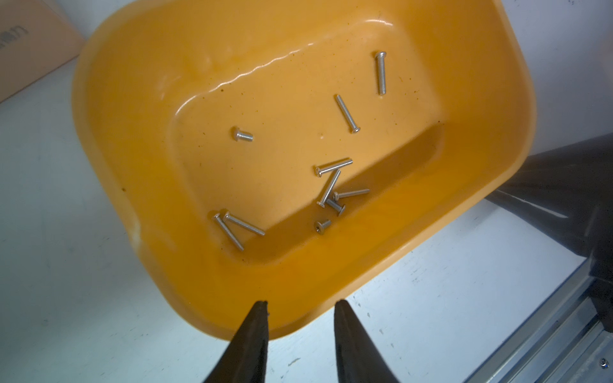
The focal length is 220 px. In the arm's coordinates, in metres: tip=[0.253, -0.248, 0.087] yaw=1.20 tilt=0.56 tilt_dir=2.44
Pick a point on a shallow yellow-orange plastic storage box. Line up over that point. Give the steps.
Shallow yellow-orange plastic storage box: pixel (188, 69)
Going straight down, the gripper lands at: (288, 273)
Error right in the picture ≈ -0.066 m
Error up in the picture ≈ 0.126 m
Picture right, in the arm's axes = (cos(yaw), sin(yaw)) = (cos(1.20), sin(1.20)) = (0.362, 0.932)
Picture up, in the arm's axes = (-sin(yaw), cos(yaw)) = (-0.932, 0.362)
Move = error right × picture right + error up × picture up = -0.066 × (0.362, 0.932) + 0.126 × (-0.932, 0.362) = (-0.141, -0.016) m
Target = tip + move = (0.253, -0.248) + (-0.141, -0.016) = (0.112, -0.264) m
Length of the move = √((-0.141)² + (-0.016)²) = 0.142 m
Lined up before moving (within 0.02 m)? 0.142 ≥ 0.02, so no
